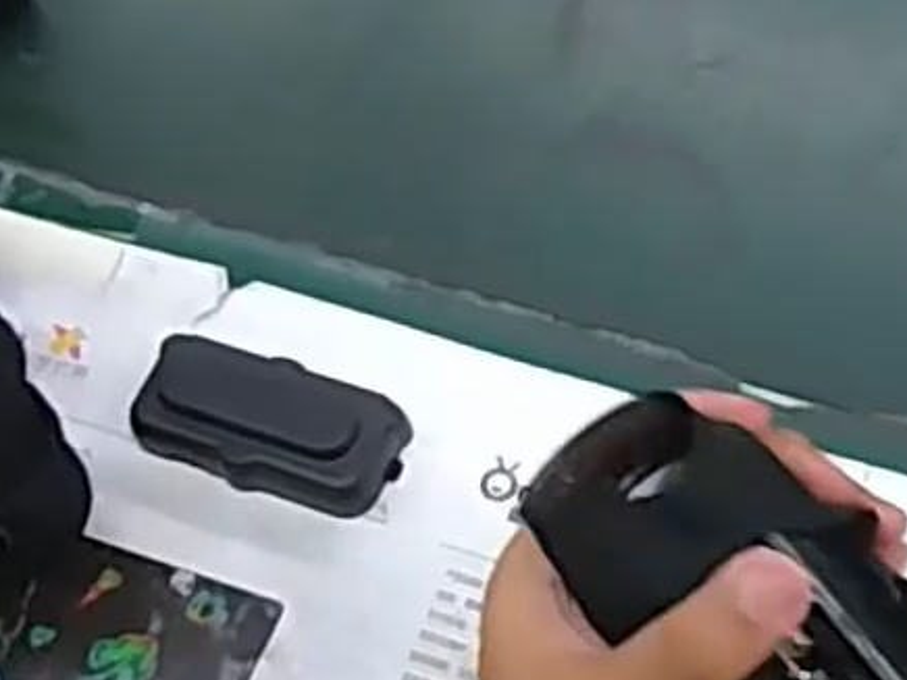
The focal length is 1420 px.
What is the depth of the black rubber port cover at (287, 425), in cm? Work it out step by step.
Edge pixels: (145, 379), (398, 475)
Physical size ~ 10.7 cm
Size in pixels = sqrt((398 - 145)**2 + (475 - 379)**2) = 271 px
Depth = focal length * physical size / size in pixels = 1420 * 10.7 / 271 = 56.1 cm
